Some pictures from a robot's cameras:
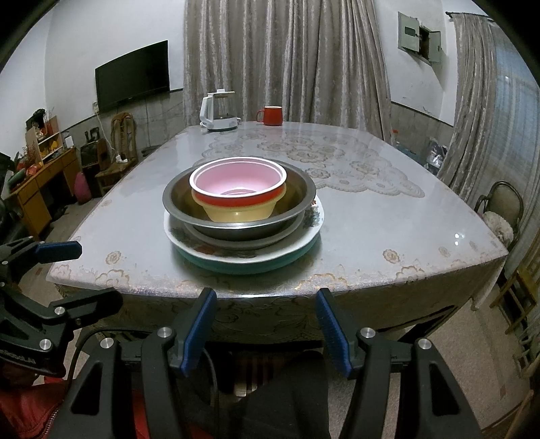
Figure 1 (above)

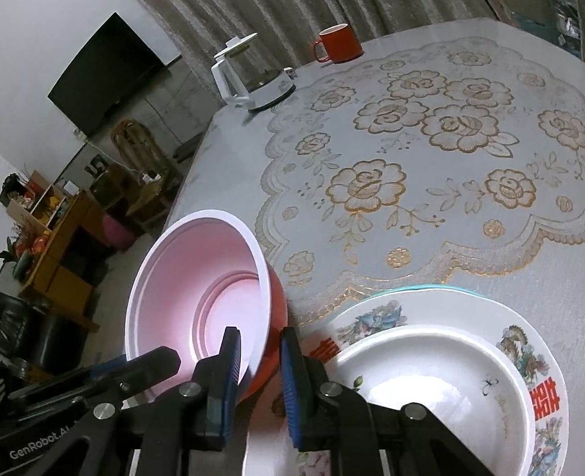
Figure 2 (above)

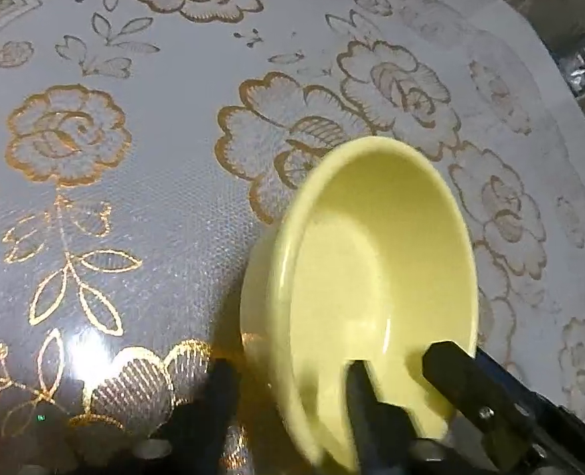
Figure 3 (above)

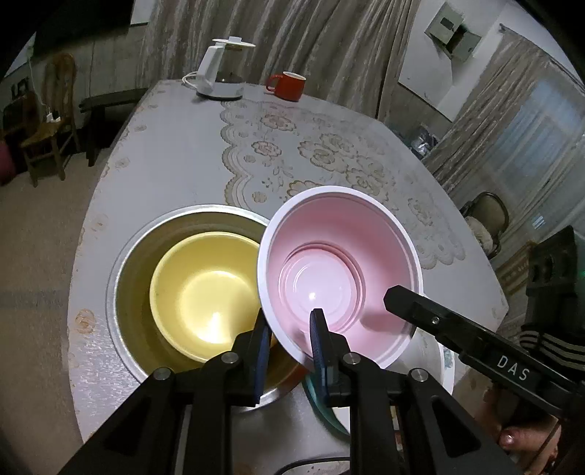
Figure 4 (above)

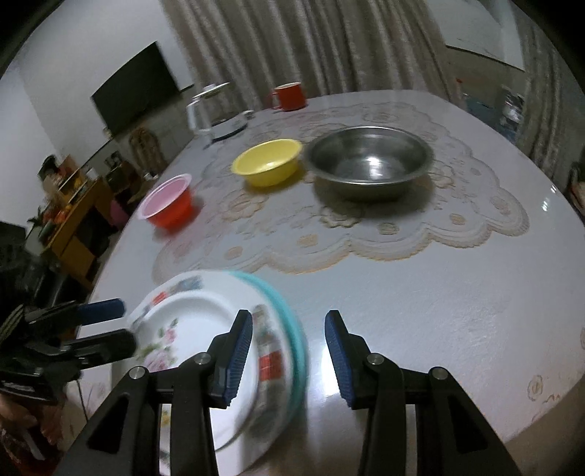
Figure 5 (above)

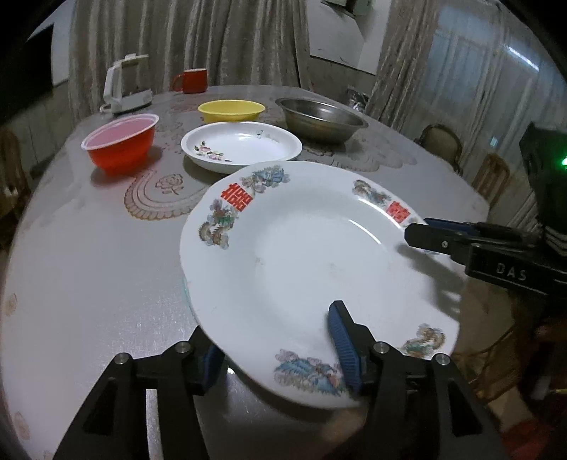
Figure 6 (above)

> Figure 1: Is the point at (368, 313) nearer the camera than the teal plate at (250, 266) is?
Nope
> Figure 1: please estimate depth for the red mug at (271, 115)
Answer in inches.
31.6
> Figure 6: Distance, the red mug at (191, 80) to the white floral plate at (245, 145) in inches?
20.5
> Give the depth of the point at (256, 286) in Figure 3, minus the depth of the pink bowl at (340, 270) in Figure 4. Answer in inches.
-2.4
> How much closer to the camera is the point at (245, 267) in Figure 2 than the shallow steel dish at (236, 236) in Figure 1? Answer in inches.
1.0
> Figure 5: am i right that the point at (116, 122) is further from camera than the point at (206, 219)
Yep
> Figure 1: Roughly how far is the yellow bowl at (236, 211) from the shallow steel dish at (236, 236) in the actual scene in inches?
1.2
